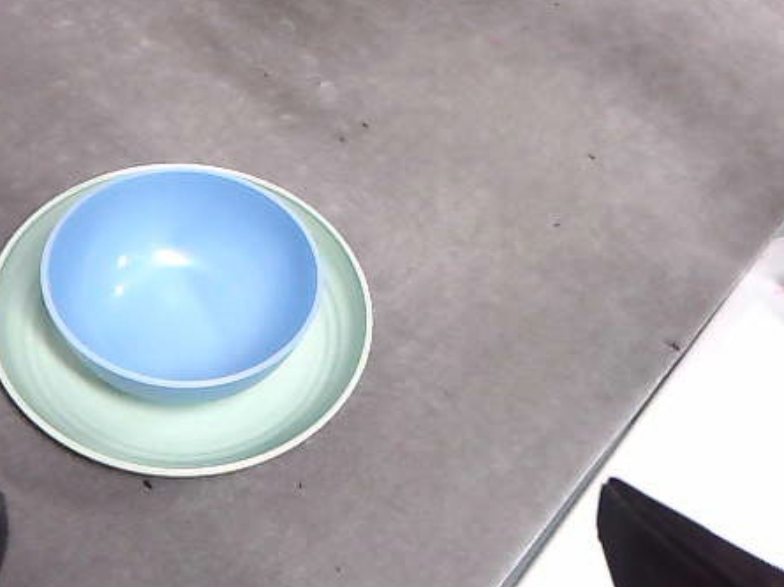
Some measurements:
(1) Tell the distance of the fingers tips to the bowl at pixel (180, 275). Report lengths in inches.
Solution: Approximately 13.5 in.
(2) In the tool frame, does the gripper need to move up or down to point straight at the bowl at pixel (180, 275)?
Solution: Move the gripper down.
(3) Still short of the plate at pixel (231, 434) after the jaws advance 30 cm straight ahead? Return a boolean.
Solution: False
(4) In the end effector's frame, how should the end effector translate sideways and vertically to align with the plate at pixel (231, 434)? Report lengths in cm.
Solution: It's 3.9 cm left and 12.8 cm down.
